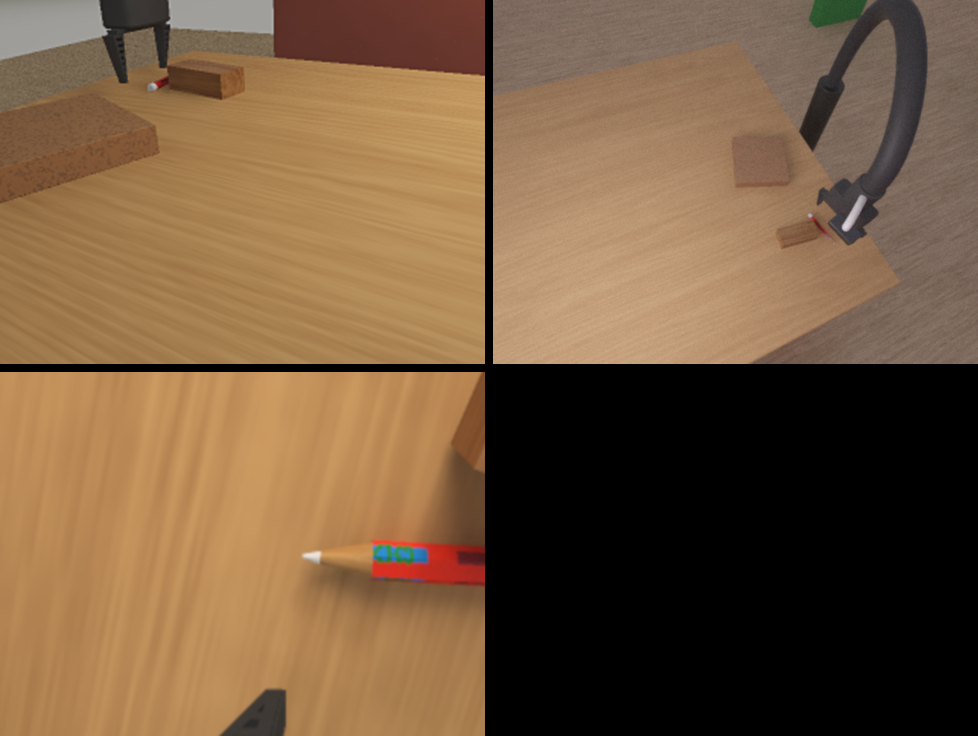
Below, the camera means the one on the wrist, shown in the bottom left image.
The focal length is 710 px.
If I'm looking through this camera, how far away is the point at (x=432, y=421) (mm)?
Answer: Approximately 163 mm.
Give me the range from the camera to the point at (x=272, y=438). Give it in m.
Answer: Approximately 0.17 m.
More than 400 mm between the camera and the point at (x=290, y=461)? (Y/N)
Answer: N.
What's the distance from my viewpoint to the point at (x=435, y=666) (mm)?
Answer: Approximately 183 mm.
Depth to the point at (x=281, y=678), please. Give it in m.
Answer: Approximately 0.19 m.
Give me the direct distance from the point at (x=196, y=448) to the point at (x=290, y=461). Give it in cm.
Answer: Approximately 2 cm.
